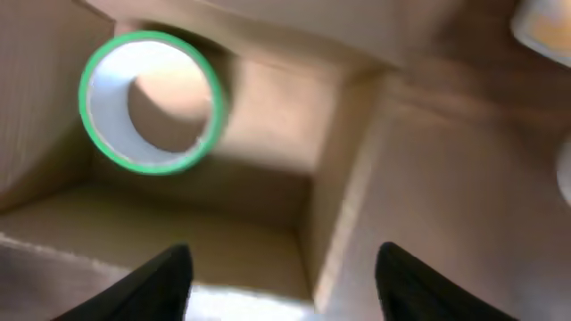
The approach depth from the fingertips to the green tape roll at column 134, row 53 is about 13.7 cm.
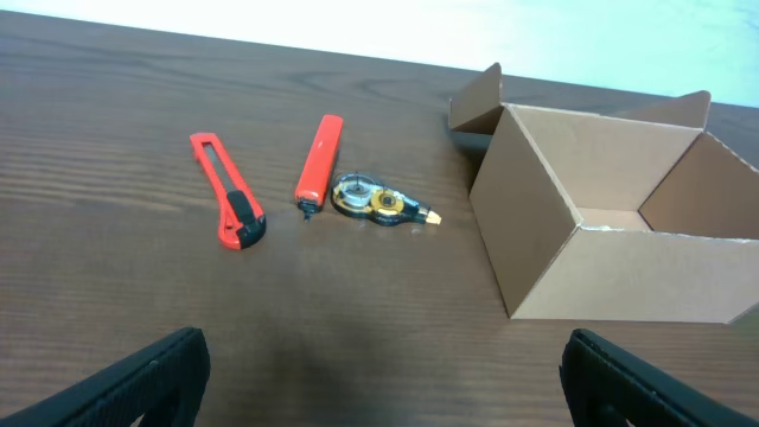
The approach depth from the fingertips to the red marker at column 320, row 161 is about 23.3 cm.
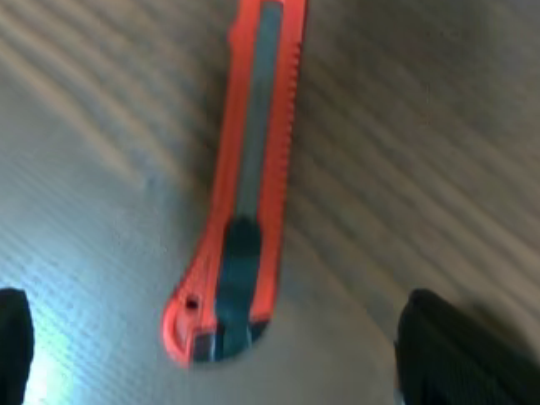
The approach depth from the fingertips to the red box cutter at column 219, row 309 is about 6.6 cm.
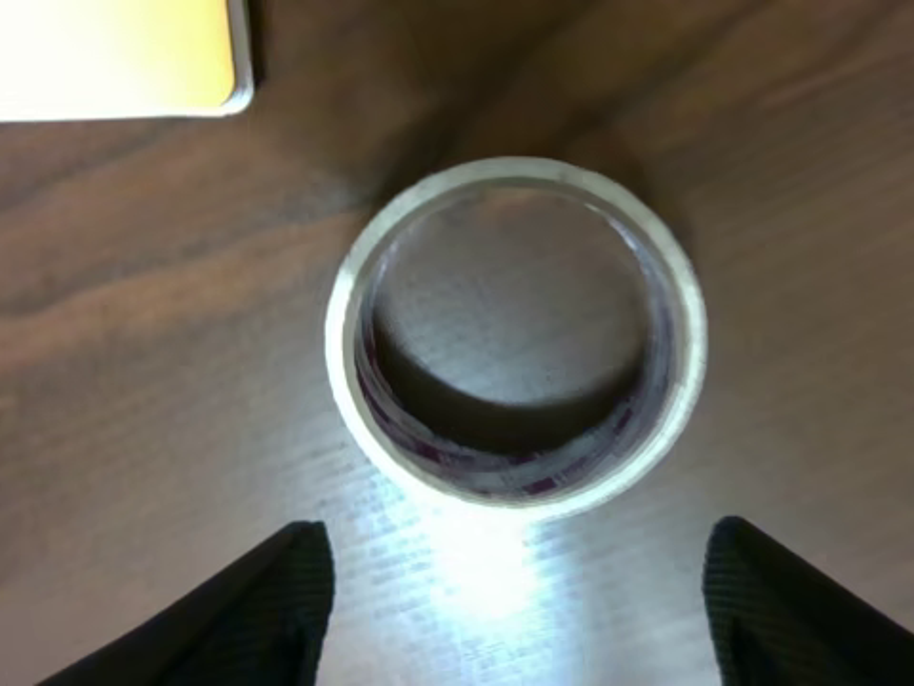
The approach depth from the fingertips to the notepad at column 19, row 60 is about 7.3 cm.
